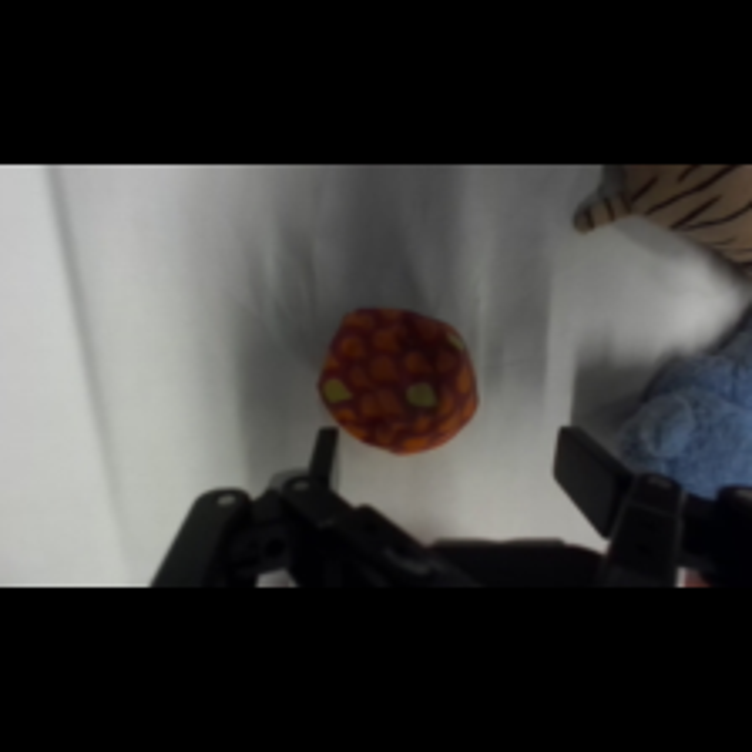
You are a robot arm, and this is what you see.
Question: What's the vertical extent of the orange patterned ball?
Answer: Roughly 0.052 m.

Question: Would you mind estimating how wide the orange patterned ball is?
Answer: Roughly 0.063 m.

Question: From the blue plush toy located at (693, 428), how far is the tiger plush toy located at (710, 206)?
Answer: Roughly 0.091 m.

